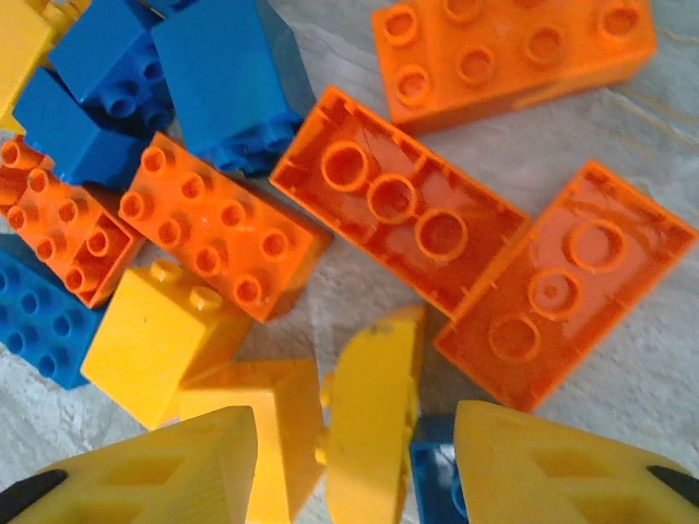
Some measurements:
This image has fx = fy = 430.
Question: Tell me by how much pixel 587,94 is farther from the camera than pixel 196,499.
a) 5.6 centimeters
b) 11.6 centimeters
c) 2.7 centimeters
Answer: a

Question: Give me the range from the camera to pixel 619,377.
a) 7.5 centimeters
b) 30.2 centimeters
c) 11.9 centimeters
d) 19.0 centimeters
Answer: c

Question: Tell me if pixel 117,205 is farther away than pixel 326,139.
a) Yes
b) No
Answer: a

Question: distance camera pixel 327,84
a) 26.5 centimeters
b) 98.3 centimeters
c) 13.8 centimeters
d) 51.1 centimeters
Answer: c

